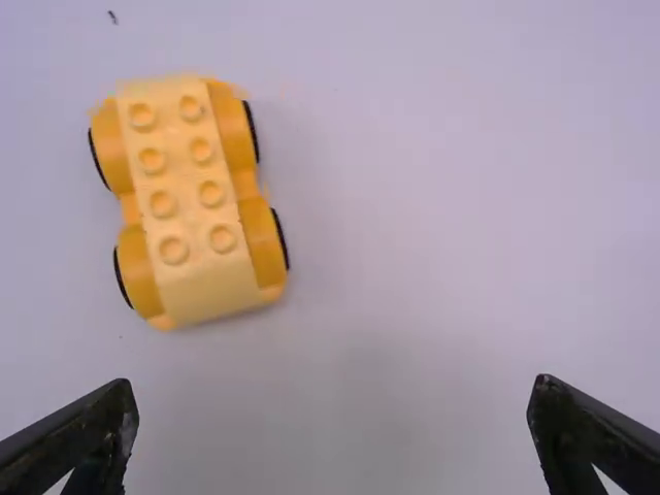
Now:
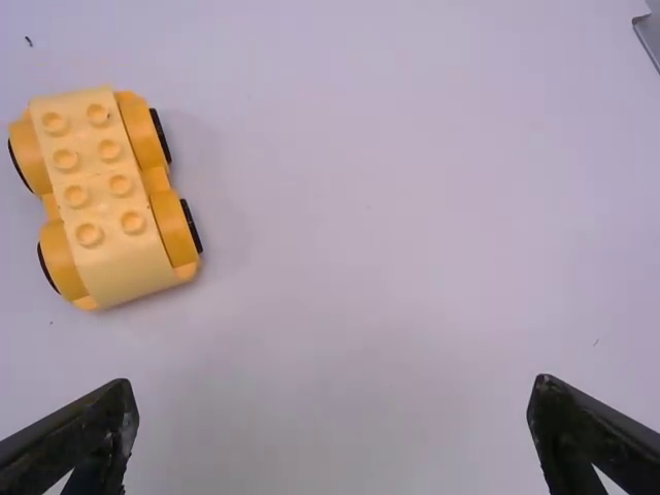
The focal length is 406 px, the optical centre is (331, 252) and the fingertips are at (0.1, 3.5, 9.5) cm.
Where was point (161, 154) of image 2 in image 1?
[252, 155]
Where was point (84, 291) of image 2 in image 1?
[161, 309]
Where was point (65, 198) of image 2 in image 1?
[149, 205]
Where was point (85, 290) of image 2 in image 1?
[162, 308]
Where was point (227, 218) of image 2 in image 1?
[315, 229]
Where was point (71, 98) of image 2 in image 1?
[162, 87]
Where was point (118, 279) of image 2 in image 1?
[199, 300]
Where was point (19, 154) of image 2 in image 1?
[99, 147]
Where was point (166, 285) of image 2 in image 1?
[250, 304]
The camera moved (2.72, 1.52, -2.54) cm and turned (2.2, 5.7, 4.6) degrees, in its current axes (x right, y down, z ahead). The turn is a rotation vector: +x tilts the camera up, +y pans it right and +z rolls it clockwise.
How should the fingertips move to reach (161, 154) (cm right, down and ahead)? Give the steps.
Same point in image 1: (252, 155)
Lens distortion: small
Corrected for the turn = (252, 155) rotated by (-2.2, -5.7, -4.6) degrees = (203, 177)
Parallax in x = 203 - 161 = 42 px
Pixels from centre = 203 - 331 = -128 px
Depth = (focal length * move right - pixels from centre * move ahead) / parallax = (406 * 2.72 - (-128) * (-2.54)) / 42 = (1104.32 - 325.12) / 42 = 779.2 / 42 = 18.6 cm
Right of the camera = (x - centre x) * depth / focal length = (161 - 331) * 18.6 / 406 = -7.8 cm
Down from the camera = (y - centre y) * depth / focal length = (154 - 252) * 18.6 / 406 = -4.5 cm
From the fingertips = (right, down, depth) - fingertips = (-7.8, -4.5, 18.6) - (0.1, 3.5, 9.5) = (-7.9, -8.0, 9.1) cm
Between the fingers? no
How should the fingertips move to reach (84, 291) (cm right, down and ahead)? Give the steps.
Same point in image 1: (161, 309)
Lens distortion: small
Corrected for the turn = (161, 309) rotated by (-2.2, -5.7, -4.6) degrees = (116, 344)
Parallax in y = 344 - 291 = 53 px
Pixels from centre = 344 - 252 = 92 px
Depth = (focal length * move down - pixels from centre * move ahead) / parallax = (406 * 1.52 - 92 * (-2.54)) / 53 = (617.12 - (-233.68)) / 53 = 850.8 / 53 = 16.1 cm
Right of the camera = (x - centre x) * depth / focal length = (84 - 331) * 16.1 / 406 = -9.8 cm
Down from the camera = (y - centre y) * depth / focal length = (291 - 252) * 16.1 / 406 = 1.5 cm
From the fingertips = (right, down, depth) - fingertips = (-9.8, 1.5, 16.1) - (0.1, 3.5, 9.5) = (-9.9, -2.0, 6.6) cm
Between the fingers? no
